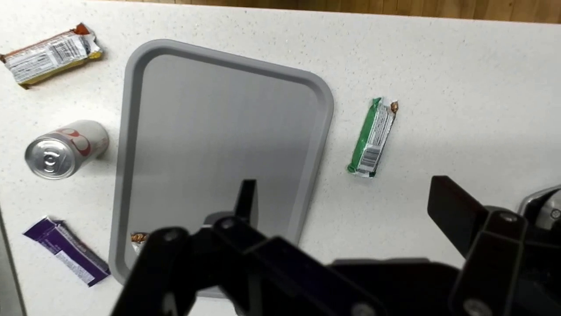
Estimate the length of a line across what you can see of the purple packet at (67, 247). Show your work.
Real size ≈ 13.5 cm
Edges: (37, 222), (105, 277)
Apparent size = sqrt((105 - 37)^2 + (277 - 222)^2) = 87 px
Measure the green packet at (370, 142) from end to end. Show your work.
Real size ≈ 13.1 cm
Edges: (359, 175), (386, 100)
Apparent size = sqrt((386 - 359)^2 + (175 - 100)^2) = 80 px
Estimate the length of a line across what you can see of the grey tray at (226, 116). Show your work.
Real size ≈ 30.4 cm
Edges: (117, 158), (315, 176)
Apparent size = sqrt((315 - 117)^2 + (176 - 158)^2) = 199 px
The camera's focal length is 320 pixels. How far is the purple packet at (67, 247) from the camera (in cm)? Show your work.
Depth = focal length * real size / apparent size = 320 * 13.5 / 87 = 49.7 cm
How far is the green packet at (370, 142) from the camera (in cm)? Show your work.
Depth = focal length * real size / apparent size = 320 * 13.1 / 80 = 52.4 cm
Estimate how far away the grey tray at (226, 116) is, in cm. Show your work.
Depth = focal length * real size / apparent size = 320 * 30.4 / 199 = 48.9 cm
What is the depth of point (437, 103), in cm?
53.2
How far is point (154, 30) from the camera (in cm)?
44.6
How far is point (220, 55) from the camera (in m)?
0.451
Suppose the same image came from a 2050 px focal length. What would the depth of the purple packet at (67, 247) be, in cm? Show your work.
Depth = focal length * real size / apparent size = 2050 * 13.5 / 87 = 318.1 cm
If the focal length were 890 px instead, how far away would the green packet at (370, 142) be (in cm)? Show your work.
Depth = focal length * real size / apparent size = 890 * 13.1 / 80 = 145.7 cm
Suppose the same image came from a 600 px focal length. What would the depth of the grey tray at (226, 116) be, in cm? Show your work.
Depth = focal length * real size / apparent size = 600 * 30.4 / 199 = 91.7 cm
